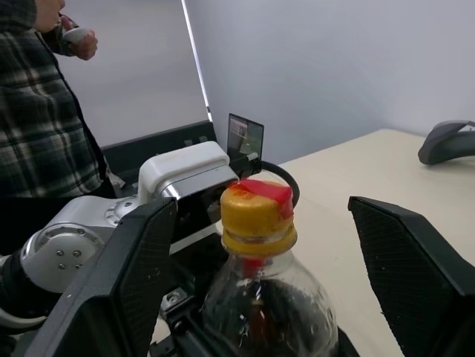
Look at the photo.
Would the yellow cap make it through a 5 cm-wide passage? True or false? -> True.
Tell me the distance between the bottle at (251, 299) and the yellow cap at (256, 207). Roughly is fine. -> Approx. 4 cm.
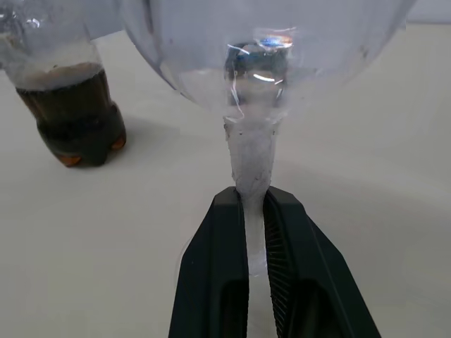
Would the drink make it through a 9 cm-wide passage? True or false? -> True.
Tell me the distance between the bottle at (51, 61) and the drink at (80, 123). Roughly is fine. -> Approx. 4 cm.
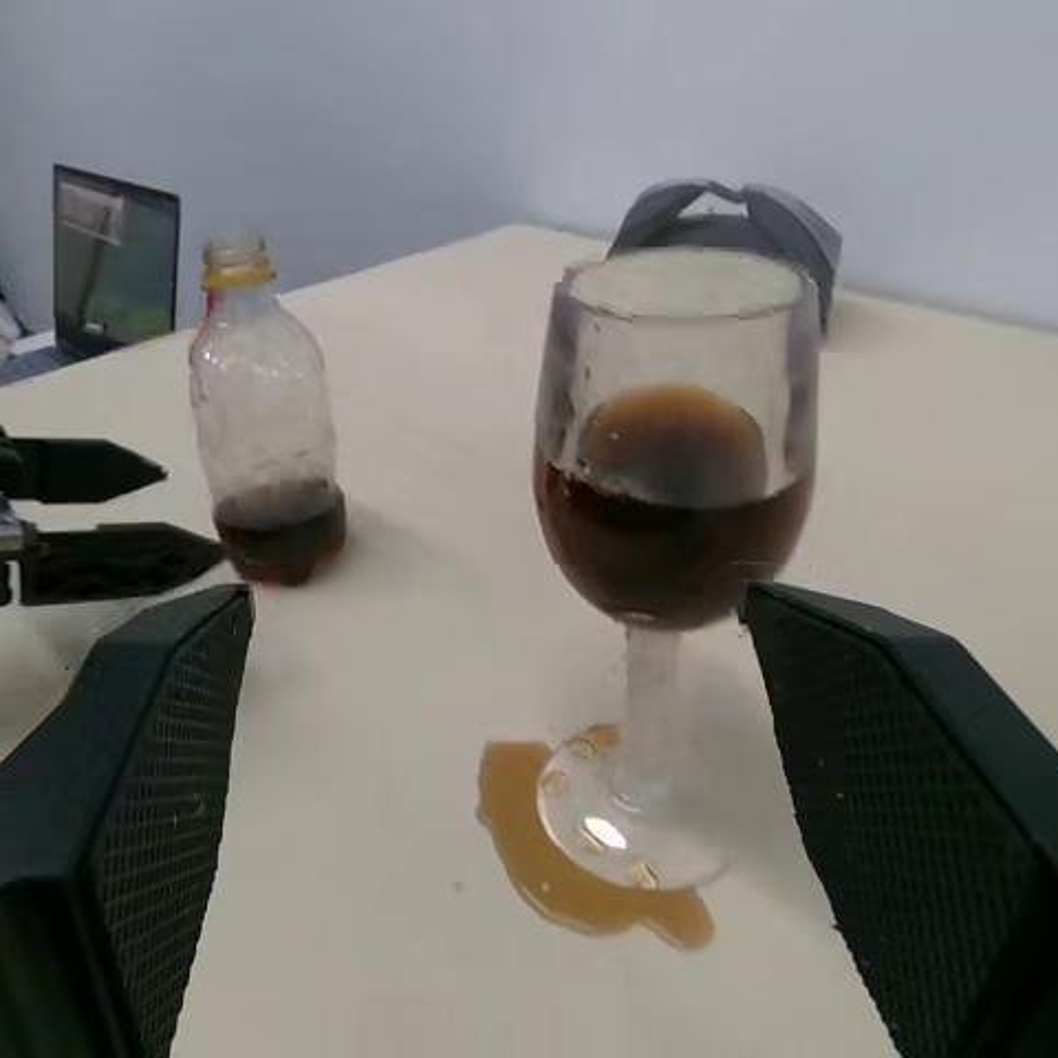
Would the bottle make it through a 3 cm-wide passage? True or false? -> False.
Tell me the distance between the laptop at (115, 225) and the drink at (664, 523). Roughly is fine. -> Approx. 87 cm.
